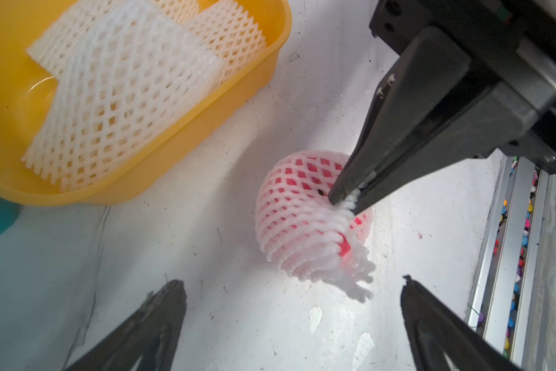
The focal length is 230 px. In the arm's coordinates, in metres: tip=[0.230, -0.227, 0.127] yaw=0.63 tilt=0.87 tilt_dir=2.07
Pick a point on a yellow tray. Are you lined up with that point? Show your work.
Yellow tray: at (31, 5)
Going straight down, the gripper lands at: (278, 279)
Error right in the picture: about -0.201 m
Error up in the picture: about 0.185 m
Picture right, in the arm's axes = (cos(yaw), sin(yaw)) = (cos(0.63), sin(0.63)) = (0.808, 0.589)
Picture up, in the arm's axes = (-sin(yaw), cos(yaw)) = (-0.589, 0.808)
Move = error right * picture right + error up * picture up = -0.201 * (0.808, 0.589) + 0.185 * (-0.589, 0.808) = (-0.271, 0.031) m
Target = tip + move = (0.230, -0.227) + (-0.271, 0.031) = (-0.041, -0.196) m
Length of the move = sqrt((-0.271)^2 + 0.031^2) = 0.273 m
Lined up (within 0.02 m)? 0.273 >= 0.02, so no
